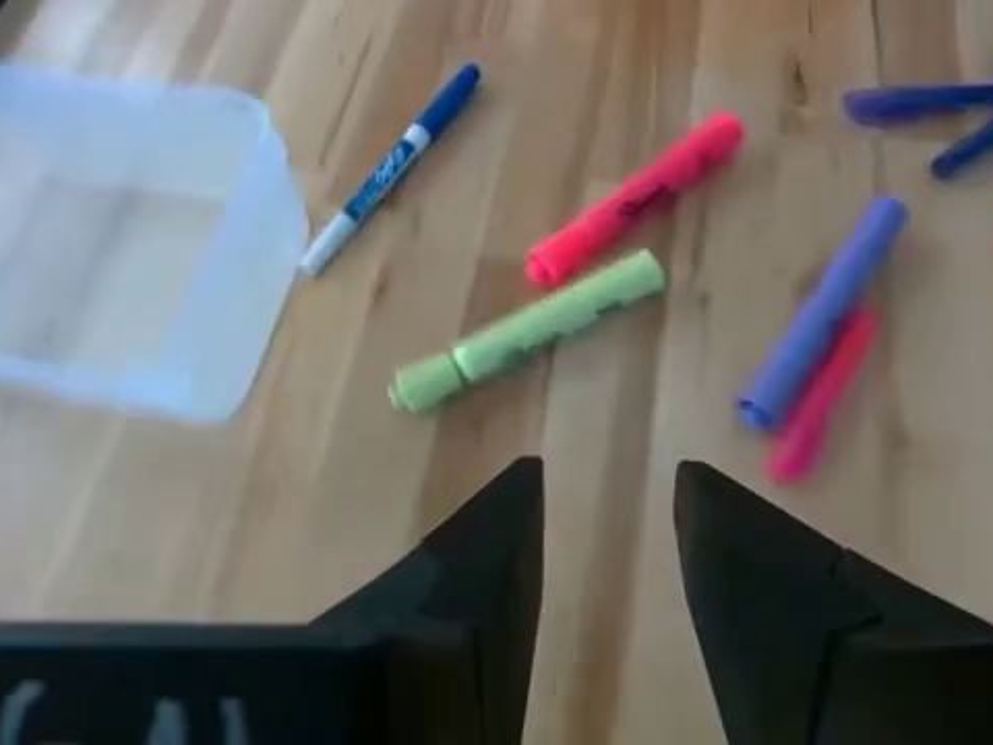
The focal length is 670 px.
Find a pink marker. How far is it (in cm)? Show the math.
Location: (567, 249)
Edges: (528, 278), (739, 125)
Size in pixels = sqrt((739 - 528)^2 + (278 - 125)^2) = 261 px
Real size ≈ 12.3 cm
Distance from the camera = focal length * real size / size in pixels = 670 * 12.3 / 261 = 31.6 cm
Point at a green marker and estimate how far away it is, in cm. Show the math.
Location: (503, 344)
Edges: (391, 400), (661, 265)
Size in pixels = sqrt((661 - 391)^2 + (400 - 265)^2) = 302 px
Real size ≈ 12.5 cm
Distance from the camera = focal length * real size / size in pixels = 670 * 12.5 / 302 = 27.7 cm
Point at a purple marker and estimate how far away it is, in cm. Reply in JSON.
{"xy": [797, 352], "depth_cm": 26.5}
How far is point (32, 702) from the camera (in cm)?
3.5
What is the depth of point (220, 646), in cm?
3.4
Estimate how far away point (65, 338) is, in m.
0.302
